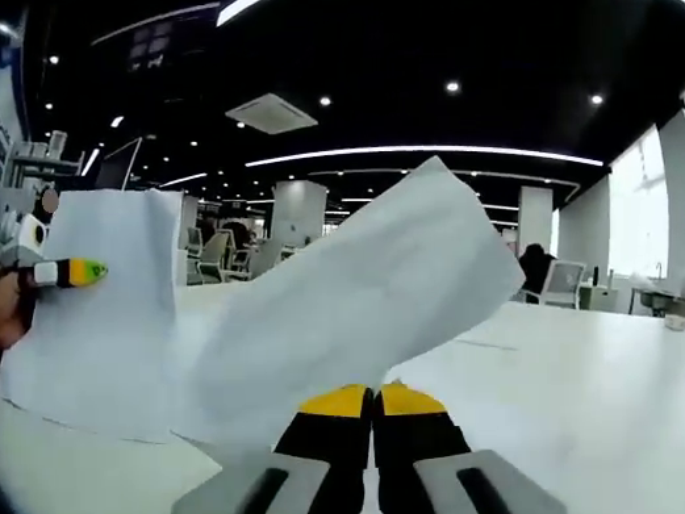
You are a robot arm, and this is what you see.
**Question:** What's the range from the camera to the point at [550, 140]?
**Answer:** 2908 millimeters.

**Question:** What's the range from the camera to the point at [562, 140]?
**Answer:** 2768 millimeters.

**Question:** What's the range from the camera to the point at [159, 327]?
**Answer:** 235 millimeters.

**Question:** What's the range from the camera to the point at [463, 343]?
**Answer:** 407 millimeters.

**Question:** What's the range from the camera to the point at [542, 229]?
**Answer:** 4566 millimeters.

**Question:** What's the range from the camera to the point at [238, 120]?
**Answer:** 3302 millimeters.

